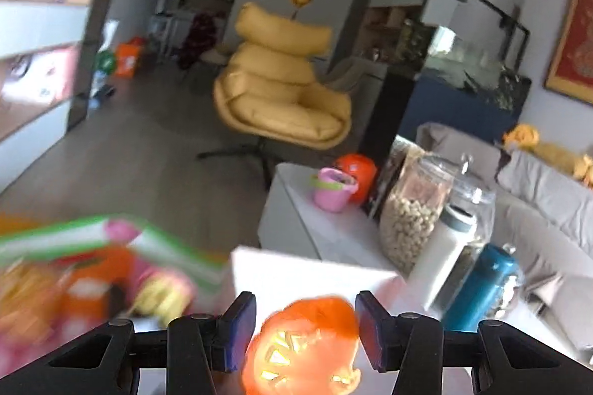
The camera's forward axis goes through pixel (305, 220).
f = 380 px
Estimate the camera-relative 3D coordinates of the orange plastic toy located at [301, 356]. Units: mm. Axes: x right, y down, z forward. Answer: -1, 49, 118
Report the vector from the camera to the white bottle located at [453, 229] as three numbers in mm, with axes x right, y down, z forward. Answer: 262, 38, 622
